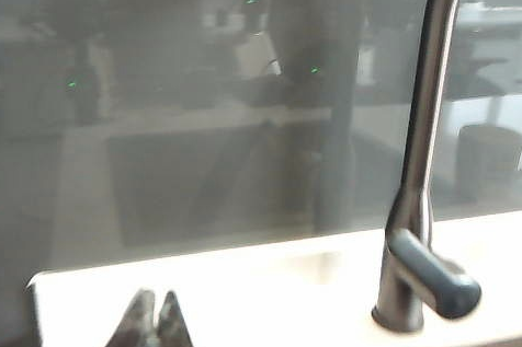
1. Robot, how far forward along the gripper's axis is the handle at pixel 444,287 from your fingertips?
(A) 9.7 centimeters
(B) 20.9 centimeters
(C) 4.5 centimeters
B
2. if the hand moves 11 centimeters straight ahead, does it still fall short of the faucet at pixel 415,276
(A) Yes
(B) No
A
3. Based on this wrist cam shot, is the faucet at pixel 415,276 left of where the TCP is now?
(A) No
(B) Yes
A
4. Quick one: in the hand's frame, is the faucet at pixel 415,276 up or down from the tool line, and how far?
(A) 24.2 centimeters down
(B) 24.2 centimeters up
A
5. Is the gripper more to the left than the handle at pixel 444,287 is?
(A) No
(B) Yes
B
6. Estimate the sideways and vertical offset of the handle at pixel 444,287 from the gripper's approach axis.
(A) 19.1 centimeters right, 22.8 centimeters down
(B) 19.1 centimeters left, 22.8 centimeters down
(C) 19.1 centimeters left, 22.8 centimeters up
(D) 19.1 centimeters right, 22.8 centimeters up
A
